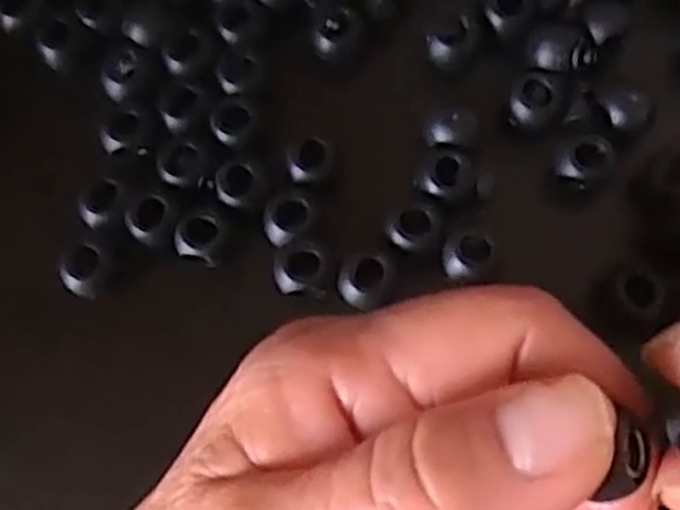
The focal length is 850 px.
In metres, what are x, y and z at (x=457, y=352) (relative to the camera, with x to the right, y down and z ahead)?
(0.019, 0.016, 0.142)

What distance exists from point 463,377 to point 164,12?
145 mm

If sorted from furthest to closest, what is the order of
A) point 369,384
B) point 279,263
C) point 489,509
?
point 279,263
point 369,384
point 489,509

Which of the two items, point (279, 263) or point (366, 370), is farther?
point (279, 263)

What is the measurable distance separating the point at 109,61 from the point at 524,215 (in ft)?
0.393

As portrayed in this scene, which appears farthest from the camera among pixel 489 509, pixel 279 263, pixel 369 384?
pixel 279 263

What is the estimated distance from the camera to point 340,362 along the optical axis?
5.62 inches

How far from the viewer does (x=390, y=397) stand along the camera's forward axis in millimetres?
142

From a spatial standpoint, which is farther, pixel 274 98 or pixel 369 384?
pixel 274 98

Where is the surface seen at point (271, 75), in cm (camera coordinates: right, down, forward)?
(-1.8, -4.9, 23.1)

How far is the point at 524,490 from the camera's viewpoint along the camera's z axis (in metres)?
0.122

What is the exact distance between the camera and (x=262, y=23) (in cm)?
23.4

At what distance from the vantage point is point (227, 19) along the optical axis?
234mm

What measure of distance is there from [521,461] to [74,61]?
172 millimetres

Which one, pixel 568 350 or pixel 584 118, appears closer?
pixel 568 350

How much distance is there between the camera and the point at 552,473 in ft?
0.400

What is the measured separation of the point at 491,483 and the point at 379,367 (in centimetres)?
2.9

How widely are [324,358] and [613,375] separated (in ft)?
0.158

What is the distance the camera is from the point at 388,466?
12.5cm

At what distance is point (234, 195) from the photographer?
0.219 meters

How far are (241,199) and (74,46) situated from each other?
0.218ft

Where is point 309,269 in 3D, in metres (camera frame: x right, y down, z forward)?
(-0.008, 0.004, 0.210)

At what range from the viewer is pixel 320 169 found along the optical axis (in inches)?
8.71
